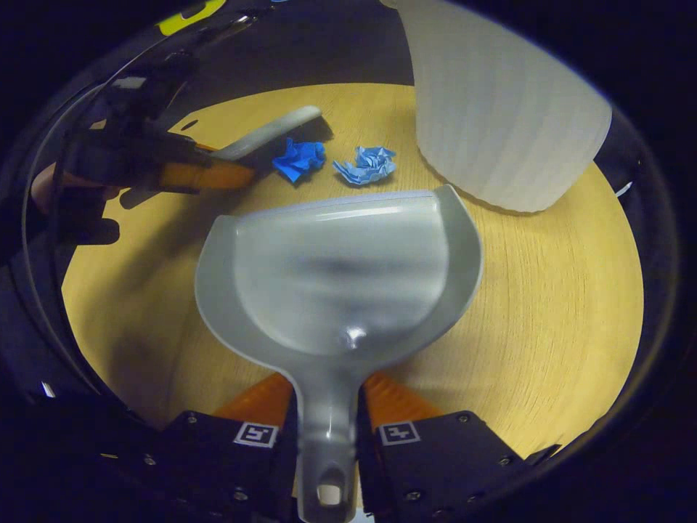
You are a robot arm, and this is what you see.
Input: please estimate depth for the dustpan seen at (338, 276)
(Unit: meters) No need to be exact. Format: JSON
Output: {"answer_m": 0.17}
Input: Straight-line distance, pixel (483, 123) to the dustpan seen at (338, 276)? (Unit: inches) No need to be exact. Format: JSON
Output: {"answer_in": 7}
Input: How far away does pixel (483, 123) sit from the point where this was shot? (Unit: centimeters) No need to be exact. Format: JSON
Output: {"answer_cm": 12}
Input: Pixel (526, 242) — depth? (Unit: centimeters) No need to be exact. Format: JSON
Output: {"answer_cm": 17}
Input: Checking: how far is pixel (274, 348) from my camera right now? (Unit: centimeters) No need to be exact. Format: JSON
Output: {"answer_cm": 14}
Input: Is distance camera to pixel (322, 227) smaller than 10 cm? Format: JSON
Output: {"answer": false}
